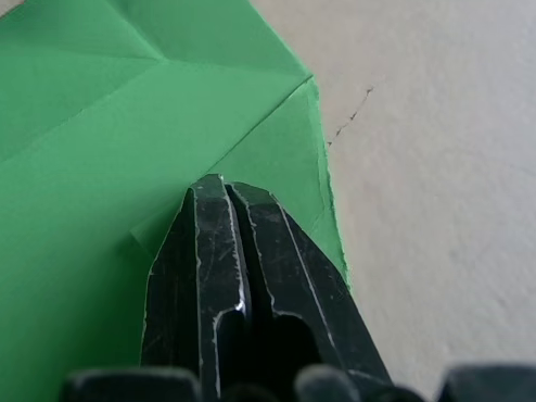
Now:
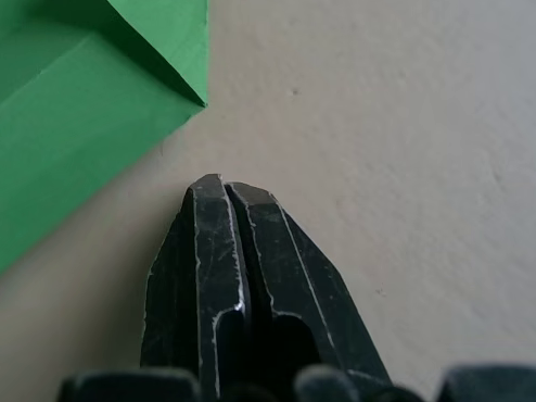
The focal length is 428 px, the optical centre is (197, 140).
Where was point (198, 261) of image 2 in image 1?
on the gripper
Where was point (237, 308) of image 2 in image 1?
on the gripper
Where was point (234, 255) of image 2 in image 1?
on the gripper
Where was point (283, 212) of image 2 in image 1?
on the gripper
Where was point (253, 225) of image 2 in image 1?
on the gripper
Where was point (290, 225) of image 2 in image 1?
on the gripper
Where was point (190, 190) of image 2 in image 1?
on the gripper
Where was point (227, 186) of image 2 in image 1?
on the gripper
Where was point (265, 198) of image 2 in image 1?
on the gripper
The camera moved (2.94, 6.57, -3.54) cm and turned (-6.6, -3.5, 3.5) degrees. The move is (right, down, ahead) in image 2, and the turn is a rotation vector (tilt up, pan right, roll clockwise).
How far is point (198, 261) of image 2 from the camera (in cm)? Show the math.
In image 1: it moves with the camera, so can't triangulate
Depth: about 6.4 cm
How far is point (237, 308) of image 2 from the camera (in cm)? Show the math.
In image 1: it moves with the camera, so can't triangulate
Depth: about 5.8 cm
